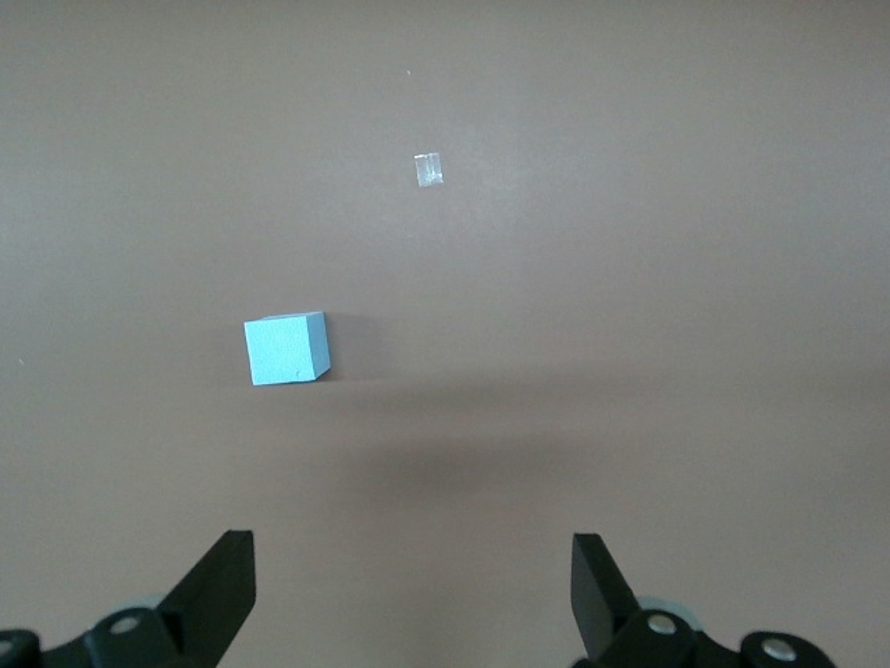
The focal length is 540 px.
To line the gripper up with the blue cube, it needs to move 14 cm to the left.
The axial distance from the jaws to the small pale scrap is 38 cm.
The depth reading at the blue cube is 50 cm.
